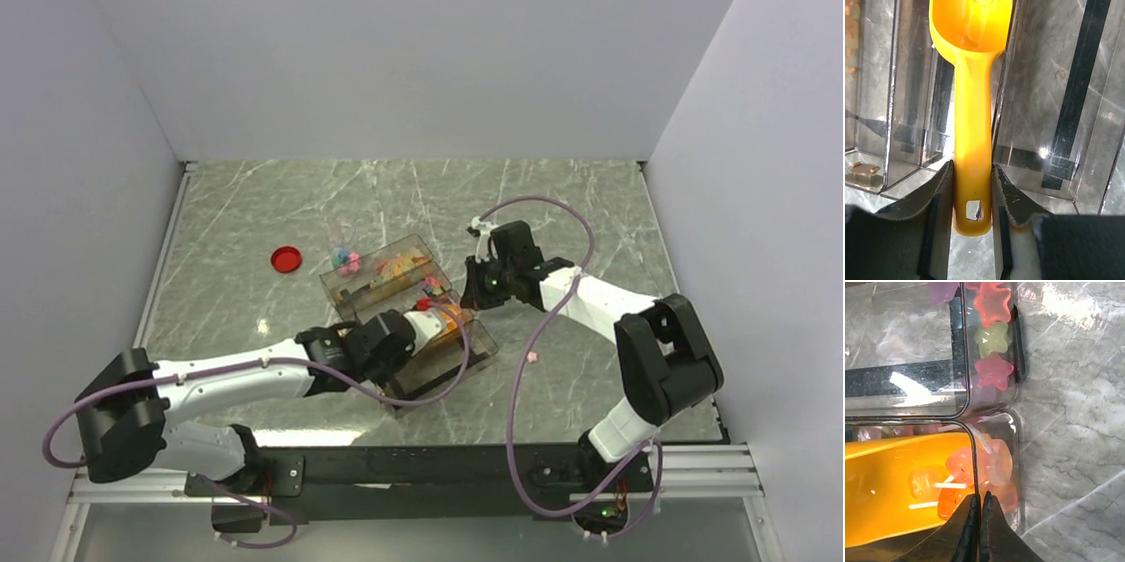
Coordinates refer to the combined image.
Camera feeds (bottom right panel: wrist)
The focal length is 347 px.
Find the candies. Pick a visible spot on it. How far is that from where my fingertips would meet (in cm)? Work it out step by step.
Where the fingertips would meet: at (981, 502), depth ≈ 14.9 cm
Candies: at (991, 304), depth ≈ 15.0 cm
Ahead = object depth − fingertip depth = 15.0 − 14.9 = 0.1 cm
Right of the fingertips ≈ 0.4 cm
Down from the fingertips ≈ -8.6 cm
Total distance = √(ahead² + right² + down²) = √(0.1² + 0.4² + (-8.6)²) = 8.6 cm
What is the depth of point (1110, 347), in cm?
16.3
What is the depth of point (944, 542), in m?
0.092
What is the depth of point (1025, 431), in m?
0.187
